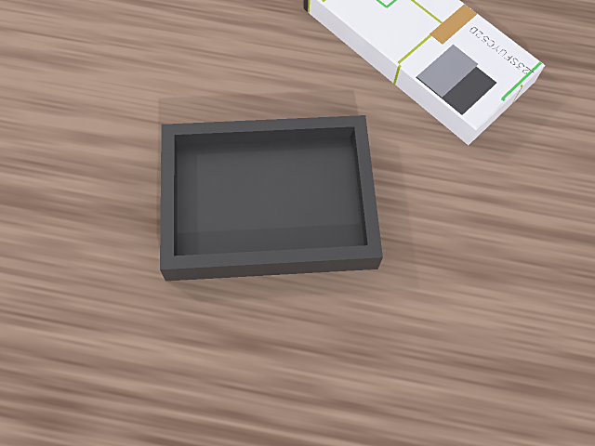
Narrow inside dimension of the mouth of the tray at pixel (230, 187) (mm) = 53 millimeters
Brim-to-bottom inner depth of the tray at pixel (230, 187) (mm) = 9 millimeters
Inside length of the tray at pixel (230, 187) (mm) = 75 millimeters
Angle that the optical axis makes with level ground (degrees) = 67°
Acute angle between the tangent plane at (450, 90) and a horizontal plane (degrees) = 0°
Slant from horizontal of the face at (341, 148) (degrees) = 0°
